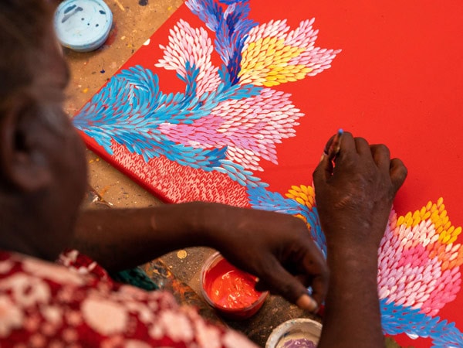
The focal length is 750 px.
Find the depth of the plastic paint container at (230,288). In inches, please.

Approximately 33.8in.

